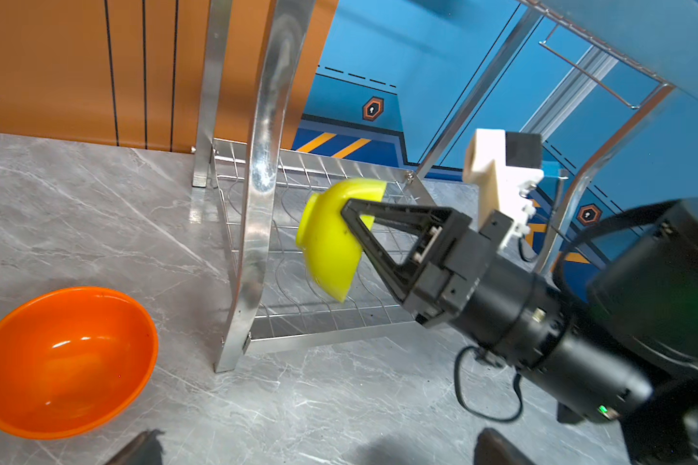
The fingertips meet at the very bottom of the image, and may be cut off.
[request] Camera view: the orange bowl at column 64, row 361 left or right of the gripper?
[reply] Left.
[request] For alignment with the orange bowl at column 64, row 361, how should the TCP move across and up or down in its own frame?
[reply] 20.7 centimeters left / 9.8 centimeters down.
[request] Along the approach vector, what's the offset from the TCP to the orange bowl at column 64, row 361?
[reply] 13.9 centimeters.
